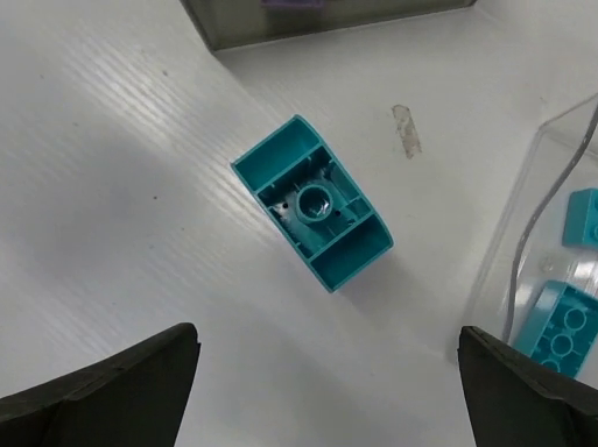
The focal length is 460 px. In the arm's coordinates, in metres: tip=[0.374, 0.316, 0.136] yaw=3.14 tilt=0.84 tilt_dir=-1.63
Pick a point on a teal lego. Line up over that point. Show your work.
Teal lego: pixel (293, 175)
Spot straight below the gripper: (322, 302)
Gap right in the image ~ -0.011 m
Gap up in the image ~ 0.055 m
Image right, in the arm's axes = (cos(yaw), sin(yaw)) = (cos(3.14), sin(3.14)) = (-1.000, 0.002)
Image up, in the arm's axes = (-sin(yaw), cos(yaw)) = (-0.002, -1.000)
Move = gap right * image right + gap up * image up = -0.011 * (-1.000, 0.002) + 0.055 * (-0.002, -1.000) = (0.011, -0.055) m
Goal = tip + move = (0.374, 0.316) + (0.011, -0.055) = (0.385, 0.261) m
Length of the move = sqrt(0.011**2 + (-0.055)**2) = 0.056 m
Lined up to begin with (within 0.02 m)? 0.056 >= 0.02, so no
